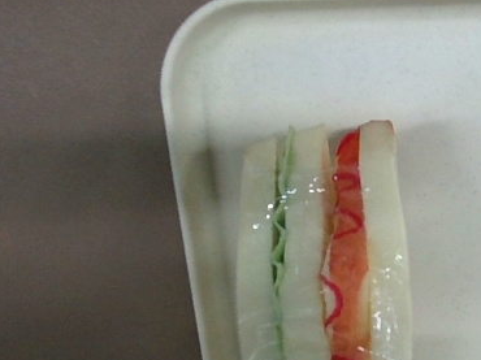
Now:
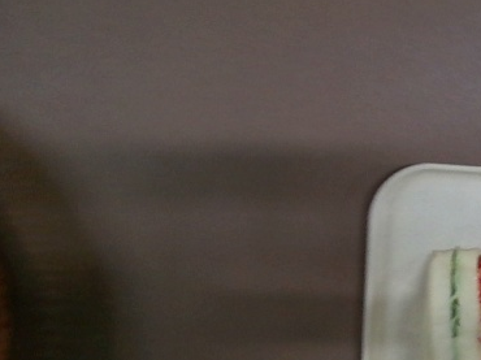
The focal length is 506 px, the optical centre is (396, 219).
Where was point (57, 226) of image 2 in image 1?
out of view
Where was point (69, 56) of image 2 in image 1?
out of view
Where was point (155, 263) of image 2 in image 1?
out of view
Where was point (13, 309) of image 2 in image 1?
out of view
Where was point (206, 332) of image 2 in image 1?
out of view
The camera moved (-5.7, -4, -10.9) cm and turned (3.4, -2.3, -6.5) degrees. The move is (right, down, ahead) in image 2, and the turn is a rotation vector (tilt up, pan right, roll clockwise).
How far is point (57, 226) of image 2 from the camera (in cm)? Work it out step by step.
Same point in image 1: out of view, so can't triangulate
Estimated depth ≈ 31.0 cm
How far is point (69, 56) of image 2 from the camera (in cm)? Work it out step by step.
Same point in image 1: out of view, so can't triangulate
Estimated depth ≈ 29.1 cm
